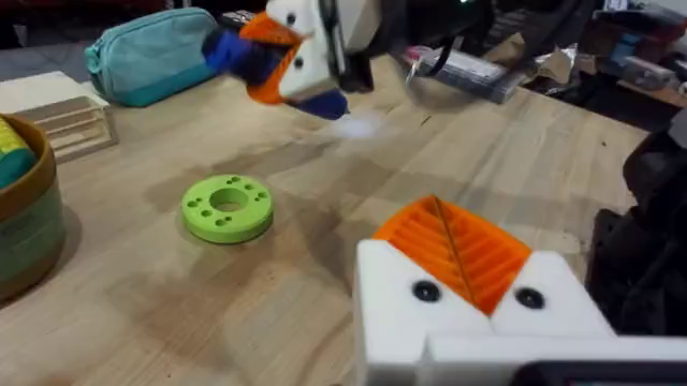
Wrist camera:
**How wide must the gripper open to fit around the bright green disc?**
Best guess: 0.085 m.

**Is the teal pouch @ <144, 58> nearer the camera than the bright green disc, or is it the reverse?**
The nearer one is the bright green disc.

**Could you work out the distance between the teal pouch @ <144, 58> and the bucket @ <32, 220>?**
roughly 0.334 m

